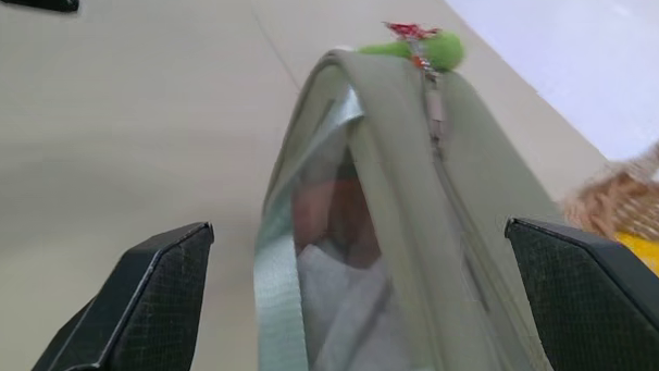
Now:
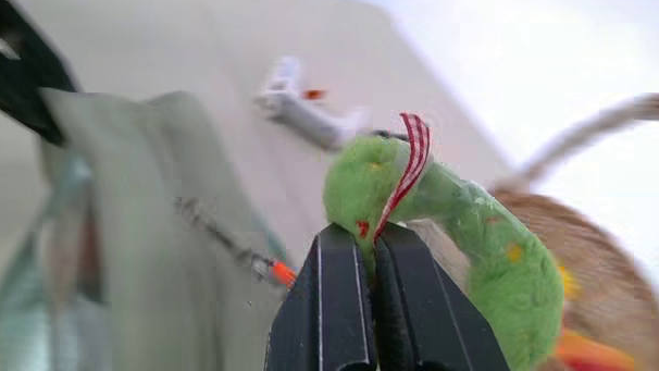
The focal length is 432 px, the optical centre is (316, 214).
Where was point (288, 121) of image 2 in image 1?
hidden
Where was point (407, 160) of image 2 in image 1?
moved
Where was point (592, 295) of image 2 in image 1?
out of view
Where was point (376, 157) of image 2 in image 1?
moved
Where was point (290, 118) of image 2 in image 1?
hidden
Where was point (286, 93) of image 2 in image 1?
hidden
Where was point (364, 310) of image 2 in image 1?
on the gripper
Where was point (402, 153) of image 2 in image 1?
moved
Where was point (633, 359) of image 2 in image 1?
out of view
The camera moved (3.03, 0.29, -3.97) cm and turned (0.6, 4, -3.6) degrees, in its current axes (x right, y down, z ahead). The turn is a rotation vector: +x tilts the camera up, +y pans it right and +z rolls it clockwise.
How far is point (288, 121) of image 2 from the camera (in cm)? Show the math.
Match in image 1: hidden, so can't triangulate
Depth ≈ 45.6 cm
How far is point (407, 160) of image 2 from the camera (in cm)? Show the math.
Match in image 1: it moved, so can't triangulate
Depth ≈ 9.8 cm
